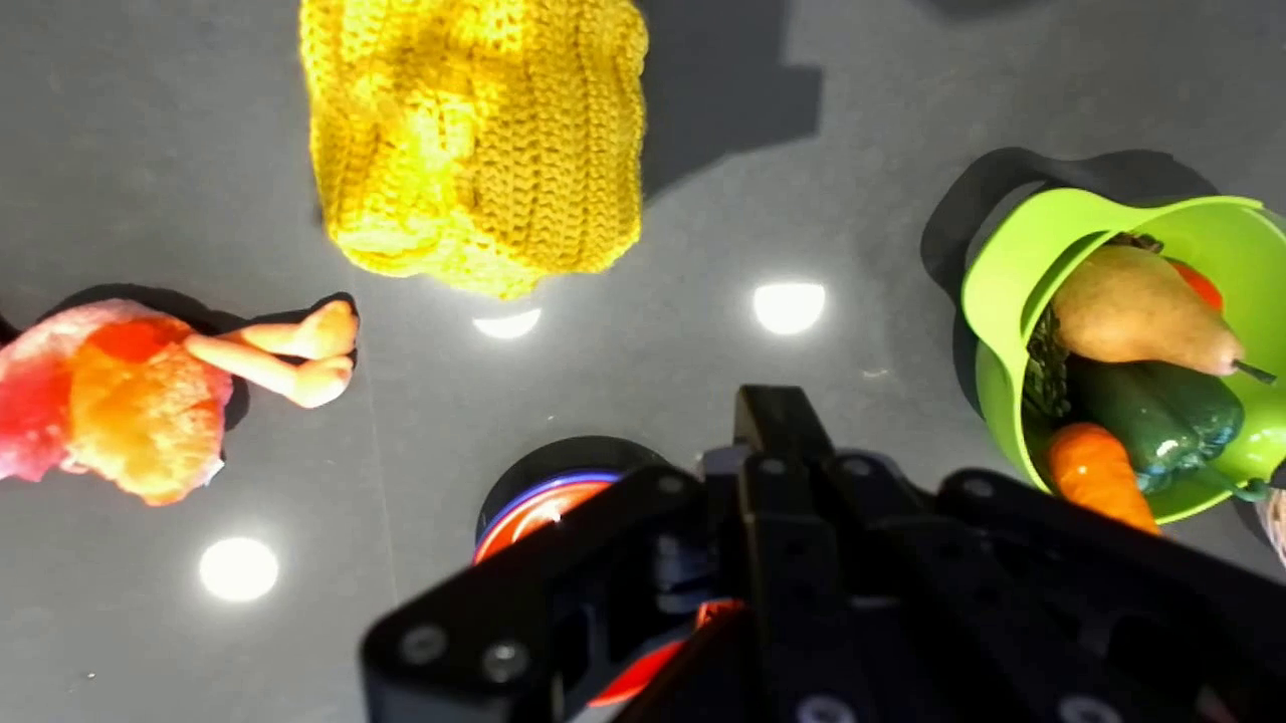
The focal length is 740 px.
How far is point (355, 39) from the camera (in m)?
0.325
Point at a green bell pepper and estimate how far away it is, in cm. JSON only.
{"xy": [1165, 412], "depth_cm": 39.6}
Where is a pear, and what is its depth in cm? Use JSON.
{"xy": [1145, 305], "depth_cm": 38.0}
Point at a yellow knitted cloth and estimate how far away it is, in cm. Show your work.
Position in the image: (482, 151)
Edge pixels: (310, 150), (641, 150)
Apparent size = 641 - 310 = 331 px
True size: about 16.6 cm
Distance = focal length * true size / apparent size = 740 * 16.6 / 331 = 37.1 cm
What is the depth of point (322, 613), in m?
0.460
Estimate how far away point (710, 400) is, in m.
0.450
